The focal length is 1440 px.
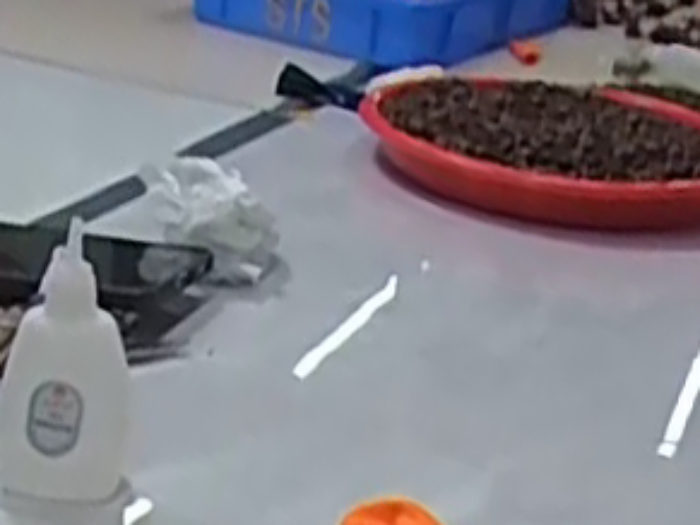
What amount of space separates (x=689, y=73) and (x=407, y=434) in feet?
2.631

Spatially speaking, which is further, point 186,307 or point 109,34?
point 109,34

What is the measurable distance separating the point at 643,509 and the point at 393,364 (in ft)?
0.452

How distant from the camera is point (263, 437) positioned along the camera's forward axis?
58.1cm

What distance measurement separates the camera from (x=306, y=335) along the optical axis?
659 millimetres

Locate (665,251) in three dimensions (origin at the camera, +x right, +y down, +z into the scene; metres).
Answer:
(0.182, -0.006, 0.827)

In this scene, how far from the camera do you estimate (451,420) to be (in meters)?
0.592

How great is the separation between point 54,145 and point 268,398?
54.9cm

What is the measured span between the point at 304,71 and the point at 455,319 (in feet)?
1.541

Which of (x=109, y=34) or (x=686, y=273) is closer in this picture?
(x=686, y=273)

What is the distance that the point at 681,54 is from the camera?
52.16 inches

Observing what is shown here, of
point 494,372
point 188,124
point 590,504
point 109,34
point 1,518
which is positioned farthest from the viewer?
point 109,34

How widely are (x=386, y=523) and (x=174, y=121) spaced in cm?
58.7

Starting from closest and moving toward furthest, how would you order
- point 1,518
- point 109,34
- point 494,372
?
point 1,518 → point 494,372 → point 109,34

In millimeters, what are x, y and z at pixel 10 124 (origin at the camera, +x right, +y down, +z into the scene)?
(-261, -107, 1117)

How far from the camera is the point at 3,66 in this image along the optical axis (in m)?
1.107

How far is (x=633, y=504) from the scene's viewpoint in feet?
1.806

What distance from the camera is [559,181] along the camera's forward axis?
0.852 metres

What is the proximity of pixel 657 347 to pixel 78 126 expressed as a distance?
1.719 feet

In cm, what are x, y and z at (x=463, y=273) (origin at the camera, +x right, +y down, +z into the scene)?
(6.4, 0.6, 81.3)

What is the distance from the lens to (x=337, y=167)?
2.950ft

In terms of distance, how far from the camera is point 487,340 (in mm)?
668

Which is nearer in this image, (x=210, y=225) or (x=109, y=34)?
(x=210, y=225)
